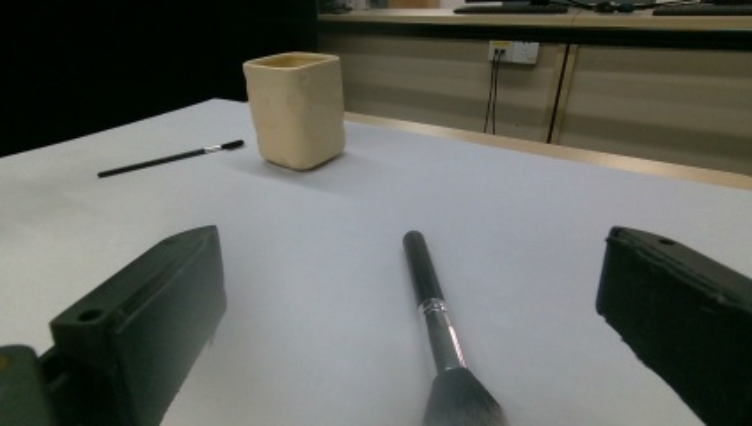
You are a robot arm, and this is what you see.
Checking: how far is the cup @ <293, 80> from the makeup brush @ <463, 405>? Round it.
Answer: 0.31 metres
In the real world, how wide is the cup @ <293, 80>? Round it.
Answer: 0.10 metres
